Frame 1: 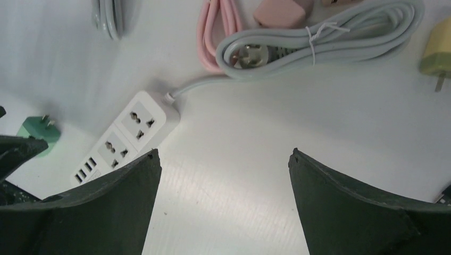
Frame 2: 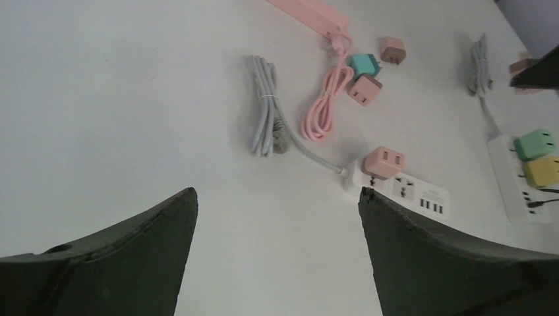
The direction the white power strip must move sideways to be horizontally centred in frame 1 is right.
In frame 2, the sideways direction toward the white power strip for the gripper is right.
